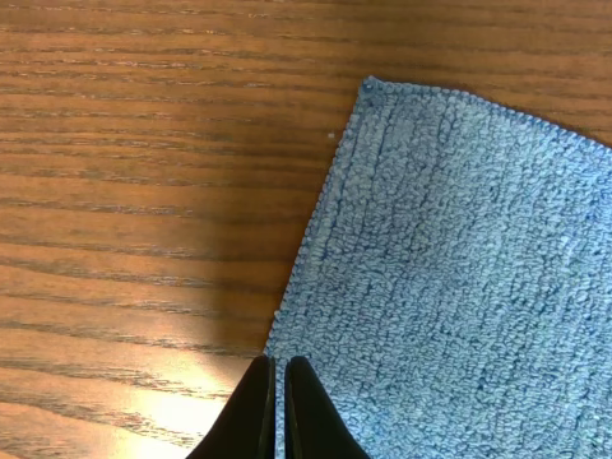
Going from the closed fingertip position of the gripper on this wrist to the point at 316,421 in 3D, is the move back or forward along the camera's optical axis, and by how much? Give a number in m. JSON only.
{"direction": "back", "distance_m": 0.031}

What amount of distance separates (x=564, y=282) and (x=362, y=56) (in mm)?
95

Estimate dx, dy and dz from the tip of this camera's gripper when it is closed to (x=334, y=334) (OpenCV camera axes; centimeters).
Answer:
(1.6, -0.1, 3.6)

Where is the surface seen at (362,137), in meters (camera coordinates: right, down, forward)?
(0.018, -0.029, 0.132)

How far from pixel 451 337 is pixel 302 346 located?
0.047 meters

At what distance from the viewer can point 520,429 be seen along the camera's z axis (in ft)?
0.437

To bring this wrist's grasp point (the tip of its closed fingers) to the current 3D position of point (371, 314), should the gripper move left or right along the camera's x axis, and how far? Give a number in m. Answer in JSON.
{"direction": "right", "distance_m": 0.028}

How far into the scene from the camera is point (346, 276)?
0.131 m

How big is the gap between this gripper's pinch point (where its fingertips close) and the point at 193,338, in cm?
4.5

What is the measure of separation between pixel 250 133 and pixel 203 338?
0.067 metres

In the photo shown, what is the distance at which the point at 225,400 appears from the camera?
130 mm

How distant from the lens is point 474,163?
0.133 m

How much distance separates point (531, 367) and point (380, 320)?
0.049 metres

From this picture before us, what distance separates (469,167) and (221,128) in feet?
0.260

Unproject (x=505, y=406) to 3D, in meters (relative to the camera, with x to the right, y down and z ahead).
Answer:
(0.062, 0.055, 0.133)

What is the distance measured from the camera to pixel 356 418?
0.130 meters

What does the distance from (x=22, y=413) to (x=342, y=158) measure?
13.1 cm

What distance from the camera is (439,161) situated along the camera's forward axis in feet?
0.434

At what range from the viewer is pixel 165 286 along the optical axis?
0.129 meters

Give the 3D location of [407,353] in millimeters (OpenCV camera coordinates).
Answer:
(32, 39, 132)

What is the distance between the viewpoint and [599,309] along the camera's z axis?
0.135 metres

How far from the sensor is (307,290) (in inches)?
5.14
